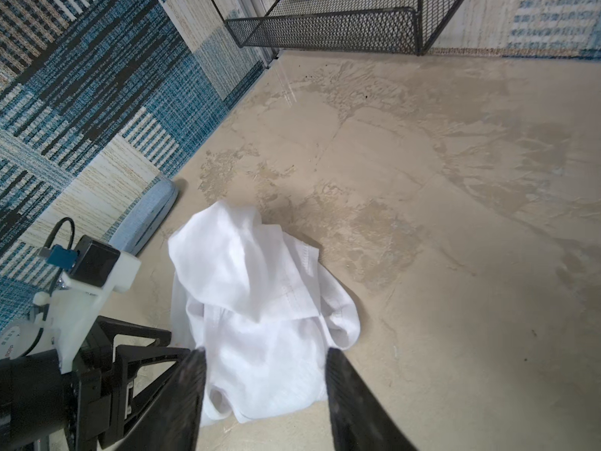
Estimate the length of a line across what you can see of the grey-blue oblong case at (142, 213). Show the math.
Actual size ≈ 5.4 cm
Edges: (133, 206), (159, 226)
Apparent size = √((159 - 133)² + (226 - 206)²) = 33 px
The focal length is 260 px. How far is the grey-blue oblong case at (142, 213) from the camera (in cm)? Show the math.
Distance from the camera = focal length × actual size / apparent size = 260 × 5.4 / 33 = 42.5 cm
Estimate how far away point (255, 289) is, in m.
0.217
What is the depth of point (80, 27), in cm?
40.3
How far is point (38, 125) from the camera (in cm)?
41.9
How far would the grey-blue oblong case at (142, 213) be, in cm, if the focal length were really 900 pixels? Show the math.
Distance from the camera = focal length × actual size / apparent size = 900 × 5.4 / 33 = 147.3 cm
